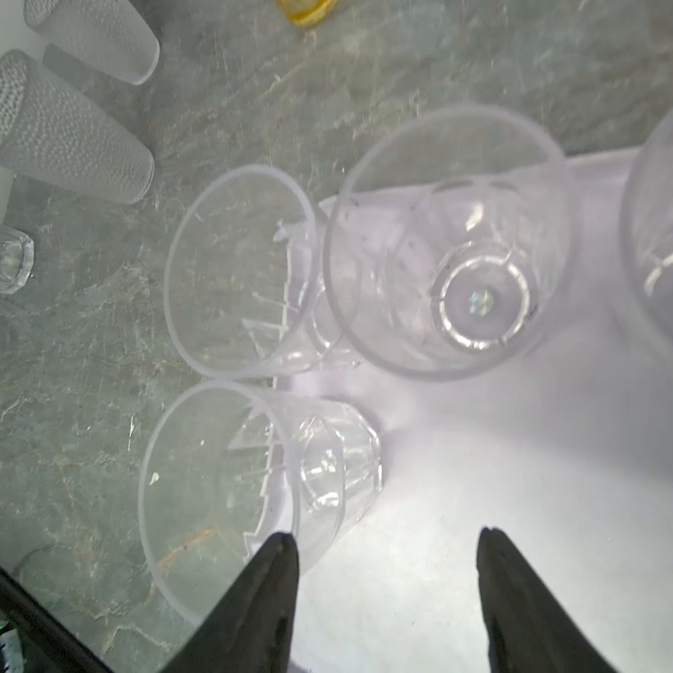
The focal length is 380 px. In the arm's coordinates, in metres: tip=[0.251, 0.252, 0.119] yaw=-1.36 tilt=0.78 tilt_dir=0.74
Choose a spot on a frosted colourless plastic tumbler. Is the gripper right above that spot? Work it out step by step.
Frosted colourless plastic tumbler: pixel (40, 129)
Spot straight below the gripper: (478, 477)
Error right in the picture ~ -0.278 m
Error up in the picture ~ 0.215 m
Picture right, in the arm's axes = (cos(yaw), sin(yaw)) = (cos(-1.36), sin(-1.36)) = (0.209, -0.978)
Picture up, in the arm's axes = (-sin(yaw), cos(yaw)) = (0.978, 0.209)
Move = error right * picture right + error up * picture up = -0.278 * (0.209, -0.978) + 0.215 * (0.978, 0.209) = (0.152, 0.317) m
Target = tip + move = (0.251, 0.252) + (0.152, 0.317) = (0.403, 0.569) m
Length of the move = sqrt(0.152**2 + 0.317**2) = 0.352 m
Lined up (within 0.02 m)? 0.352 >= 0.02, so no
